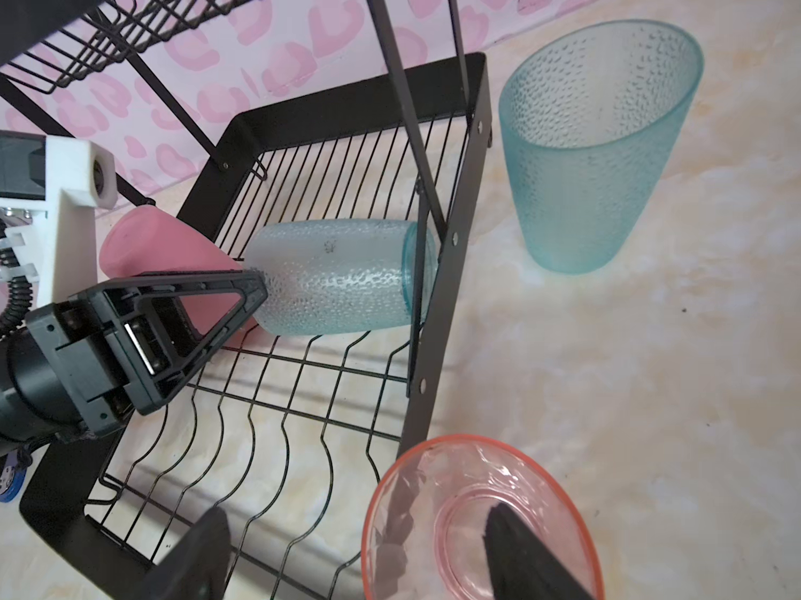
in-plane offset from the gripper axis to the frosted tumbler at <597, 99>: Right 14 centimeters and up 10 centimeters
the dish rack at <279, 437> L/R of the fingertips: Left
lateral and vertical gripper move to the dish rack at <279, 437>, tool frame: Left 6 centimeters and down 11 centimeters
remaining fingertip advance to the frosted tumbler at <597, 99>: 17 centimeters
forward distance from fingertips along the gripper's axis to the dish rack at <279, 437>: 15 centimeters
